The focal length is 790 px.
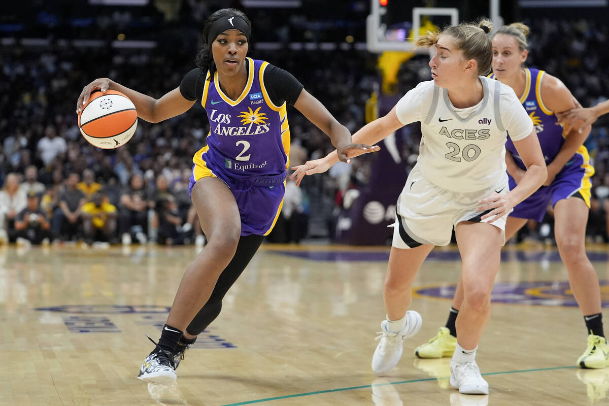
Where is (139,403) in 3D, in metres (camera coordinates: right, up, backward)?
(-0.77, -0.94, -3.68)

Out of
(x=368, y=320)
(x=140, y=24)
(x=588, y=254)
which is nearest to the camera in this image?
(x=368, y=320)

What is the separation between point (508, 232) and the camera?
203 inches

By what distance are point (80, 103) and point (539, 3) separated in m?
25.6

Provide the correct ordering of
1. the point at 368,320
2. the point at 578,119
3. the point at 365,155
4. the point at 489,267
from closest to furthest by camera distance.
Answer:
the point at 489,267 < the point at 578,119 < the point at 368,320 < the point at 365,155

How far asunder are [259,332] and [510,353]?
182 centimetres

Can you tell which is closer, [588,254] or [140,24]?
[588,254]

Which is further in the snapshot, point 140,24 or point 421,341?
point 140,24

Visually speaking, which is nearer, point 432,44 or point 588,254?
point 432,44

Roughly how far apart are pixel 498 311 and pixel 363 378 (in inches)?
117

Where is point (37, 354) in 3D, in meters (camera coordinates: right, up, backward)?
(-1.63, -0.93, -4.80)

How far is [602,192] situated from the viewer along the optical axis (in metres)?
16.7

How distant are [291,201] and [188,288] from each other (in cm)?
1183

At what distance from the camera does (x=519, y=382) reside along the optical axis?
14.0 ft

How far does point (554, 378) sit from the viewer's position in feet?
14.4

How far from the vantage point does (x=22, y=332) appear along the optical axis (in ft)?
18.3

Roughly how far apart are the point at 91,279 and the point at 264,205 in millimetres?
5286

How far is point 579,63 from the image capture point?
24.7 meters

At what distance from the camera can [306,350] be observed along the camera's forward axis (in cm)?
515

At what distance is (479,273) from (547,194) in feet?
4.84

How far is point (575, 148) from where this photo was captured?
16.6 ft

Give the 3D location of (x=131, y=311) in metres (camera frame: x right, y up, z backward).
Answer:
(-1.49, -0.93, -6.77)

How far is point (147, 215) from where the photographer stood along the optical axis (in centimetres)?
1507
